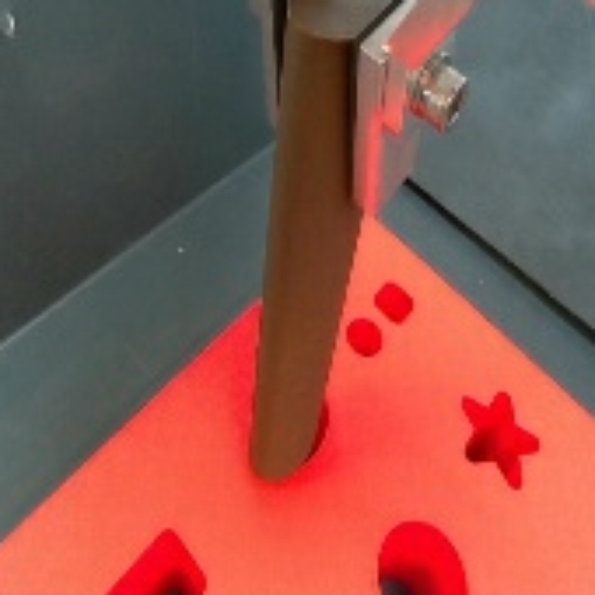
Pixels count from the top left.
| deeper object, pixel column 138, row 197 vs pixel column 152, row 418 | pixel column 138, row 197 |
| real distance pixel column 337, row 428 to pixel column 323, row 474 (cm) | 1.8 |
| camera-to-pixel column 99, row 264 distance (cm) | 33.0 |
